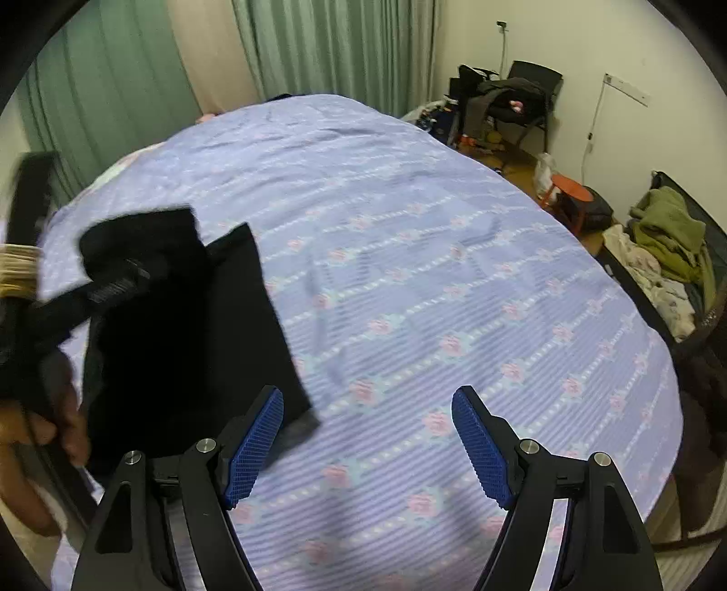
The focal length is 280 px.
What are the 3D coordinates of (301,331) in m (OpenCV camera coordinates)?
(-0.061, 0.018, 0.257)

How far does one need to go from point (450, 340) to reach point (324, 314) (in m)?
0.12

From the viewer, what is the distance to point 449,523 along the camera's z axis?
0.16 meters

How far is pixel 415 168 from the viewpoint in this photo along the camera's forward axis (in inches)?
17.83

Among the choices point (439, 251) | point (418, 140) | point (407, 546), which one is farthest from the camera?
point (418, 140)

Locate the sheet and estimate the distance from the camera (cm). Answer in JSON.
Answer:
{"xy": [431, 272], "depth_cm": 30.1}

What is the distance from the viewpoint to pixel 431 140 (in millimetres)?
567

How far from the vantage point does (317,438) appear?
7.82 inches

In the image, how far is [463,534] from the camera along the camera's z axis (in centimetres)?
14.9

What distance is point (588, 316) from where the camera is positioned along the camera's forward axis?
265mm

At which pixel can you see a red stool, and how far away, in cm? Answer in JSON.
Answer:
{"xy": [572, 191], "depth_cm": 101.7}

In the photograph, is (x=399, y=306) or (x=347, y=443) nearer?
(x=347, y=443)

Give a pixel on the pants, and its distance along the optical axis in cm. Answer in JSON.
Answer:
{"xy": [182, 340], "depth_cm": 23.5}

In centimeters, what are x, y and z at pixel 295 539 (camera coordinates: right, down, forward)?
(-5.3, 16.7, 15.0)

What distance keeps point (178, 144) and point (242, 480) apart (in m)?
1.12

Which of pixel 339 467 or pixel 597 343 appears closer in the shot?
pixel 339 467

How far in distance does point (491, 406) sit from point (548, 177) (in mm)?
1706

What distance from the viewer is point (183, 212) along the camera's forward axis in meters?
0.23

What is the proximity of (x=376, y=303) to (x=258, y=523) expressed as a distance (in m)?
0.23

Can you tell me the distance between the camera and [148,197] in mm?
459
